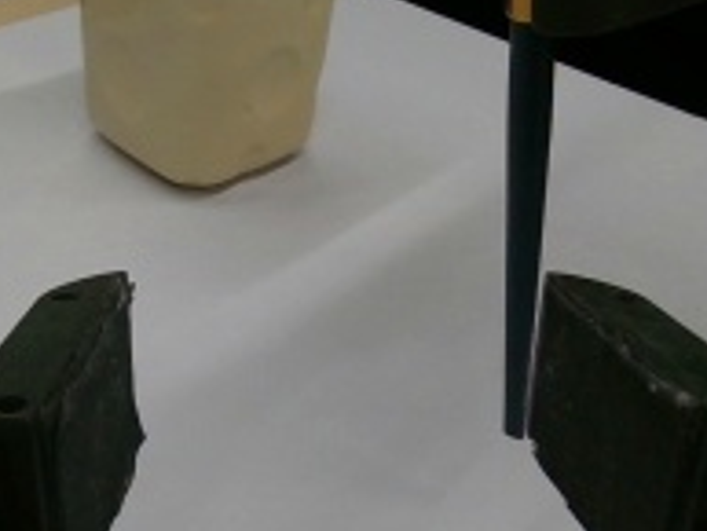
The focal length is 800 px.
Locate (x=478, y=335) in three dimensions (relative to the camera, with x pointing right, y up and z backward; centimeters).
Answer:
(4.4, -2.6, -29.1)

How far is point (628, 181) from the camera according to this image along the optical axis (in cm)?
40.3

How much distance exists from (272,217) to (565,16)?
203mm

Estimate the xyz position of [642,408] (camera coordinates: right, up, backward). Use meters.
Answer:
(0.030, -0.015, -0.084)

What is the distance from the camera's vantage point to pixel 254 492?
0.718 ft

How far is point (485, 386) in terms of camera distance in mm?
271

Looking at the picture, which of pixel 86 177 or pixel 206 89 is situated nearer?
pixel 206 89

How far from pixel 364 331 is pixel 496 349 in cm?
4.8

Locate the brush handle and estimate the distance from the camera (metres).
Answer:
(525, 225), 0.166 metres

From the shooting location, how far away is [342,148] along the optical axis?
38.4cm

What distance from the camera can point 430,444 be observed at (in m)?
0.245

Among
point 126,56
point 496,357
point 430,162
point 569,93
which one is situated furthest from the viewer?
point 569,93

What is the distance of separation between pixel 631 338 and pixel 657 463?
15 mm

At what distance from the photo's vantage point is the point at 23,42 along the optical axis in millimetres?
423

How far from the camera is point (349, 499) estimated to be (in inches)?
8.77

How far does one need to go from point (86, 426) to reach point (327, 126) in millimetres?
331

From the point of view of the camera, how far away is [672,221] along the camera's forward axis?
379 mm

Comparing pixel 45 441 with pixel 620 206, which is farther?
pixel 620 206
